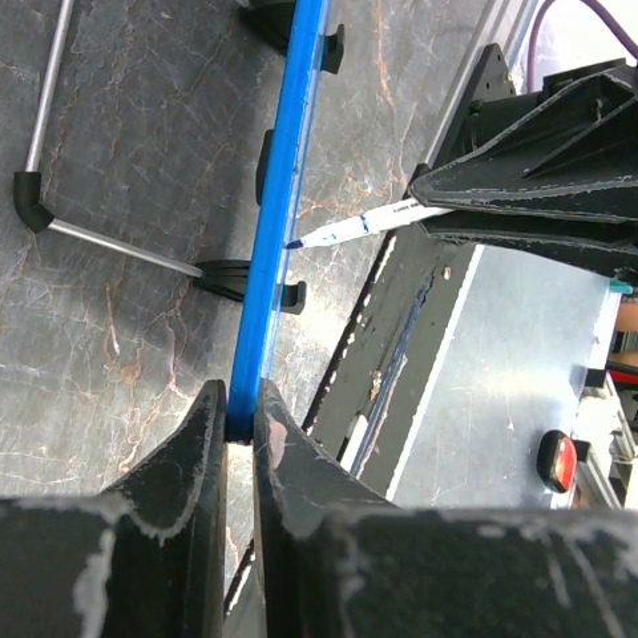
[request] How much space is there between your fingertips and the marker at column 400, row 213?
[reply] 12.1 cm
